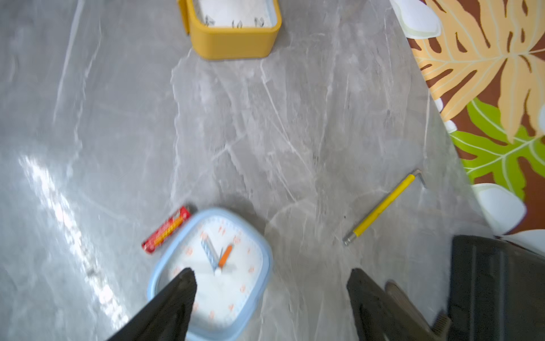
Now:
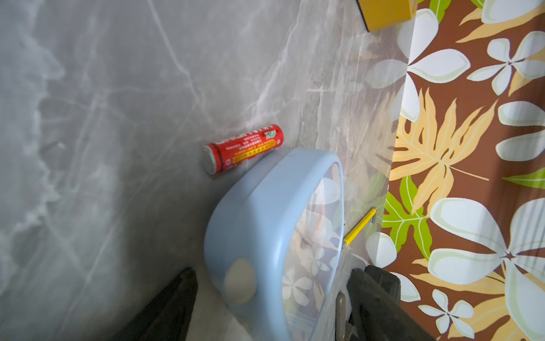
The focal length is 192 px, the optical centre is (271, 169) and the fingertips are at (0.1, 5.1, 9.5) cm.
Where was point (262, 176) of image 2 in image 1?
[166, 250]
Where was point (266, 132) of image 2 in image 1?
[173, 217]
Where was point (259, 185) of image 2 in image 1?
[161, 255]
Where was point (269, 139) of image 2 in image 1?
[176, 219]
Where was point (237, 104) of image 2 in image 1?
[157, 209]
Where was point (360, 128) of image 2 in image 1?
[312, 125]
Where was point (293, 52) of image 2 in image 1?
[185, 152]
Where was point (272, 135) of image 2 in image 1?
[177, 216]
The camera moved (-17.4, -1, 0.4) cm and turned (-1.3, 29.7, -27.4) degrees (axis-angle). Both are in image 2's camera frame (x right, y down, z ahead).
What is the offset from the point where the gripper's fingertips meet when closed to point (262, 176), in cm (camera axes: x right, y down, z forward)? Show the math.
Same point in image 1: (166, 250)
Lens distortion: small
Corrected for the turn = (166, 250) rotated by (1.3, -29.7, 27.4) degrees = (-94, 168)
Parallax in x = -94 − 262 = -356 px
Pixels from centre = -94 − 271 = -365 px
Depth = (focal length × move right − pixels from centre × move ahead) ÷ parallax = (192 × (-17.4) − (-365) × 0.4) ÷ (-356) = (-3340.8 − (-146)) ÷ (-356) = -3194.8 ÷ (-356) = 9.0 cm
Right of the camera = (x − centre x) × depth ÷ focal length = (262 − 271) × 9.0 ÷ 192 = -0.4 cm
Down from the camera = (y − centre y) × depth ÷ focal length = (176 − 169) × 9.0 ÷ 192 = 0.3 cm
Offset = (right, down, depth) − fingertips = (-0.4, 0.3, 9.0) − (0.1, 5.1, 9.5) = (-0.5, -4.8, -0.5) cm
Between the fingers? no
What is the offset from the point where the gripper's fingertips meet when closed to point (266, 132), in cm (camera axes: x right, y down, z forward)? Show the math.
Same point in image 1: (173, 217)
Lens distortion: small
Corrected for the turn = (173, 217) rotated by (1.3, -29.7, 27.4) degrees = (-39, 125)
Parallax in x = -39 − 266 = -305 px
Pixels from centre = -39 − 271 = -310 px
Depth = (focal length × move right − pixels from centre × move ahead) ÷ parallax = (192 × (-17.4) − (-310) × 0.4) ÷ (-305) = (-3340.8 − (-124)) ÷ (-305) = -3216.8 ÷ (-305) = 10.5 cm
Right of the camera = (x − centre x) × depth ÷ focal length = (266 − 271) × 10.5 ÷ 192 = -0.3 cm
Down from the camera = (y − centre y) × depth ÷ focal length = (132 − 169) × 10.5 ÷ 192 = -2.0 cm
Offset = (right, down, depth) − fingertips = (-0.3, -2.0, 10.5) − (0.1, 5.1, 9.5) = (-0.4, -7.1, 1.0) cm
Between the fingers? no
